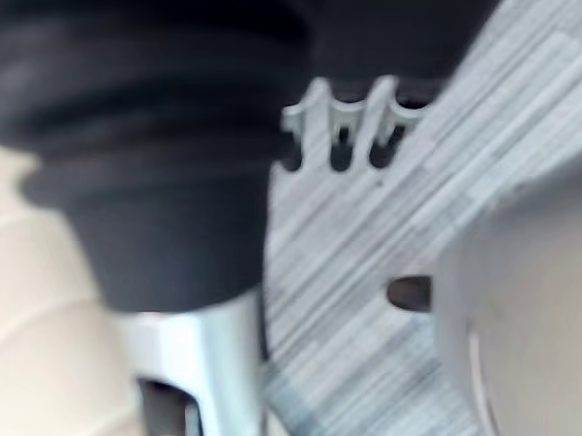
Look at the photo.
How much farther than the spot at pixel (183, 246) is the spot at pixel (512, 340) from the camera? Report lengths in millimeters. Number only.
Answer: 48
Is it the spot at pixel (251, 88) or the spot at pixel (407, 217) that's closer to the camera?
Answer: spot at pixel (251, 88)
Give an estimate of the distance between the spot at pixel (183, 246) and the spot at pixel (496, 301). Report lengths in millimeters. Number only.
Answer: 106
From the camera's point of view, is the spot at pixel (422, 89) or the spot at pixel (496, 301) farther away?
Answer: spot at pixel (496, 301)
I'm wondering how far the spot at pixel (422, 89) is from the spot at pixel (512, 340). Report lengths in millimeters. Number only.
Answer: 83
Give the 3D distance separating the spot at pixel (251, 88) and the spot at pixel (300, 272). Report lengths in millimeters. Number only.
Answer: 608
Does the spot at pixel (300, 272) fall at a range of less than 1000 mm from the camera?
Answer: Yes.
